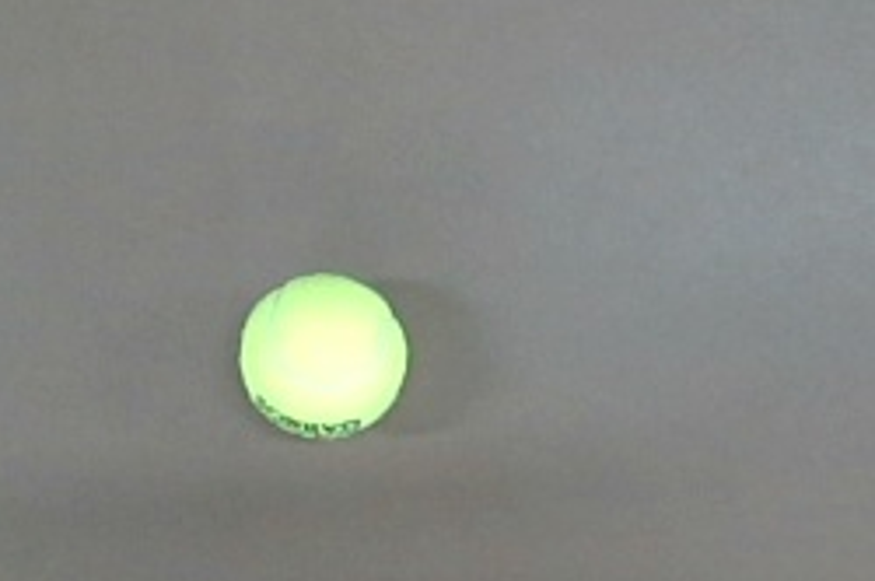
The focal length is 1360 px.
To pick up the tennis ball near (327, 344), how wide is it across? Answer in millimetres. 65 millimeters
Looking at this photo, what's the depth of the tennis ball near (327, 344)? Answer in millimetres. 535 millimeters
